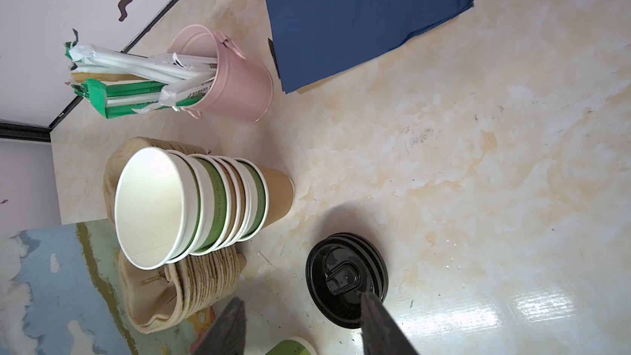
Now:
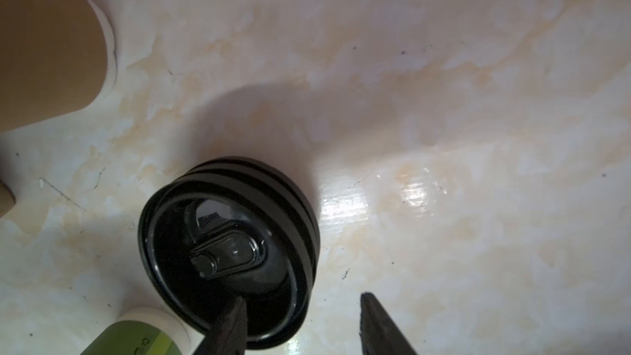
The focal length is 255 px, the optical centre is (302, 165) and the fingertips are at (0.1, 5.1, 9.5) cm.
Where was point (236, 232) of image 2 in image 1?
[347, 266]
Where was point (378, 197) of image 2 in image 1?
[418, 252]
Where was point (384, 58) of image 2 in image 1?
[405, 183]
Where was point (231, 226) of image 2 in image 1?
[344, 263]
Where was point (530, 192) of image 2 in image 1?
[510, 243]
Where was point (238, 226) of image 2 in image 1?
[347, 263]
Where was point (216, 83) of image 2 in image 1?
[333, 202]
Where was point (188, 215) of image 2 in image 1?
[324, 260]
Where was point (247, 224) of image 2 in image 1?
[351, 262]
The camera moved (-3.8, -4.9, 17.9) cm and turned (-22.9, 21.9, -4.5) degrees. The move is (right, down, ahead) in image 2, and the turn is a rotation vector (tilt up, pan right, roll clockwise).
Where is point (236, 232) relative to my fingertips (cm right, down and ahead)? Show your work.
Match in image 1: (347, 266)
Lens distortion: small, but non-square pixels can throw off triangulation
Depth by eye ≈ 13.7 cm
Right of the camera ≈ -3.6 cm
Down from the camera ≈ 3.3 cm
Offset = (right, down, depth) - fingertips = (-3.6, 3.3, 13.7) - (0.1, 5.1, 9.5) = (-3.7, -1.8, 4.2) cm
Is that point where the fingertips would close? no
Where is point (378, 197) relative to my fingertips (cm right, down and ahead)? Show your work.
Match in image 1: (418, 252)
Lens distortion: small
Without the rotation = (418, 252) rotated by (22.9, -21.9, 4.5) degrees = (307, 147)
Shift in x = 307 - 378 = -71 px
Pixels from centre = 307 - 302 = 5 px
Depth = (focal length * move right - pixels from centre * move ahead) / shift = (255 * (-3.8) - 5 * 17.9) / (-71) = (-969 - 89.5) / (-71) = -1058.5 / (-71) = 14.9 cm
Right of the camera ≈ 4.4 cm
Down from the camera ≈ 1.7 cm
Offset = (right, down, depth) - fingertips = (4.4, 1.7, 14.9) - (0.1, 5.1, 9.5) = (4.3, -3.4, 5.4) cm
Is that point where the fingertips would close? no
